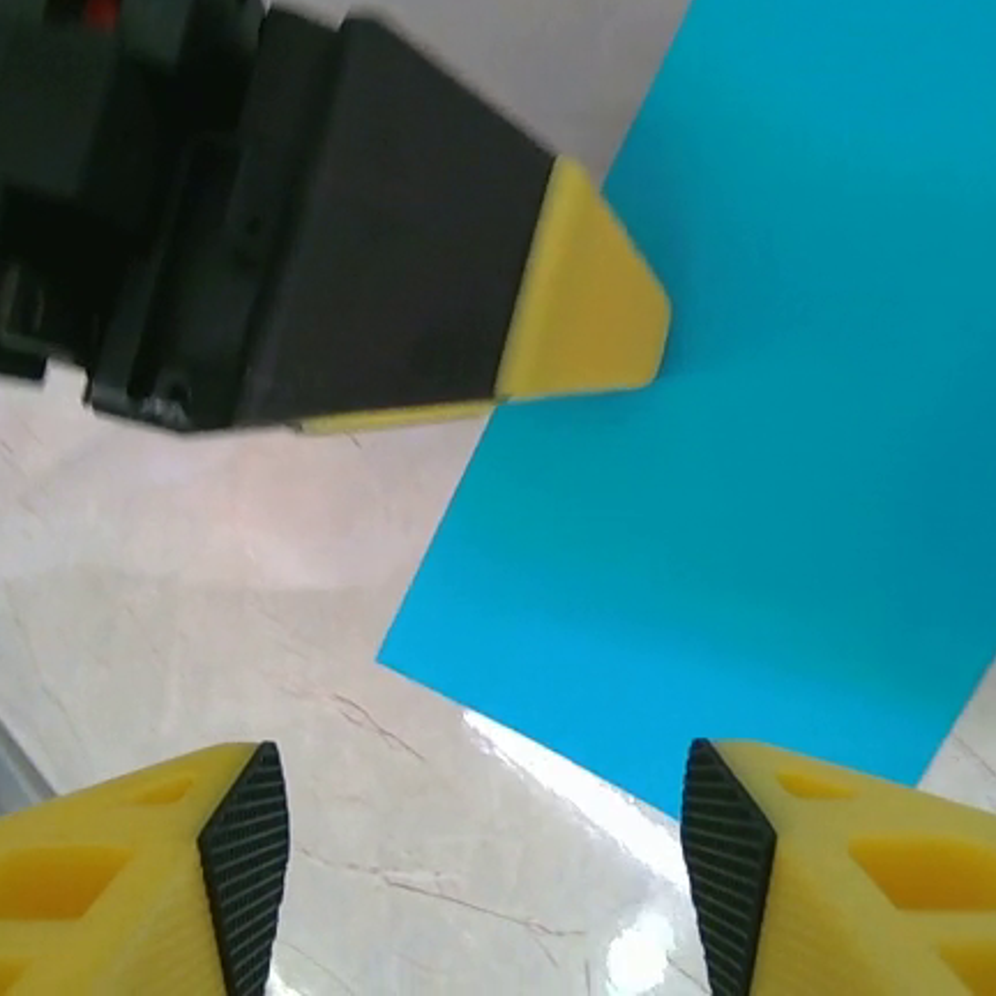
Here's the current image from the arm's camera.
**Question:** How far laterally do the gripper fingers have to travel to be aligned with the blue sheet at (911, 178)?
(A) left: 8.2 cm (B) right: 8.2 cm
**Answer:** B

**Question:** Need depth of the blue sheet from the camera.
(A) 17.1 cm (B) 35.7 cm (C) 74.6 cm
**Answer:** A

**Question:** Relative to the claw's center line in the wrist camera, how far up or down is the blue sheet?
(A) up: 4.3 cm (B) down: 4.3 cm
**Answer:** A

